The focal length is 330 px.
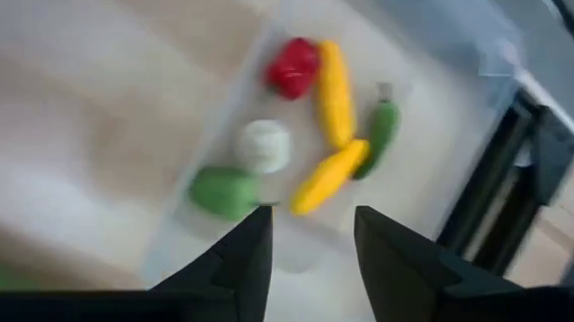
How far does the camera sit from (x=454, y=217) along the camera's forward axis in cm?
25.8

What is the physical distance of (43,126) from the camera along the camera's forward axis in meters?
0.163

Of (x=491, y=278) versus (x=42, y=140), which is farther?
(x=42, y=140)

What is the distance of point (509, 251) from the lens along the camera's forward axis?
275 millimetres

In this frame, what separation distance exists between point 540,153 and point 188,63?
10.74 inches

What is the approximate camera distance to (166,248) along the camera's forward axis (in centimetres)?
19.2

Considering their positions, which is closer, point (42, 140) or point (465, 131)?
point (42, 140)

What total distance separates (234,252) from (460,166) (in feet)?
0.782

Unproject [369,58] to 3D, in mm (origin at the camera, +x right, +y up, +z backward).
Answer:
(54, 67, -218)

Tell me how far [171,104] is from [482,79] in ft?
0.610

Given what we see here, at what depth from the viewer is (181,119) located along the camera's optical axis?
0.185 m

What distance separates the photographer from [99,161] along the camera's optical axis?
17.3 centimetres

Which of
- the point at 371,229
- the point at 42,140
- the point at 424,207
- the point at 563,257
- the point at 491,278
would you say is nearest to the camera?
the point at 491,278

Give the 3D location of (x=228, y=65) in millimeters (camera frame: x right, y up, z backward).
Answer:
(-33, 54, -189)

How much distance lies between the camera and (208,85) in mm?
187

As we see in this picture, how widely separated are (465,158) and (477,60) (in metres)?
0.090

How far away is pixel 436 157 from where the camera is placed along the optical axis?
24.9cm

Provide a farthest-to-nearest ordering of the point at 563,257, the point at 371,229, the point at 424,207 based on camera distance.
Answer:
the point at 563,257 > the point at 424,207 > the point at 371,229

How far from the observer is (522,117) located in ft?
0.828

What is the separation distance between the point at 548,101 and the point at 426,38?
14.8 centimetres

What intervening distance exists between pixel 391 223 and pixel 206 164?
0.127 meters

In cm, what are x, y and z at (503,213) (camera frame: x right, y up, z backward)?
(18.3, -4.5, -27.5)
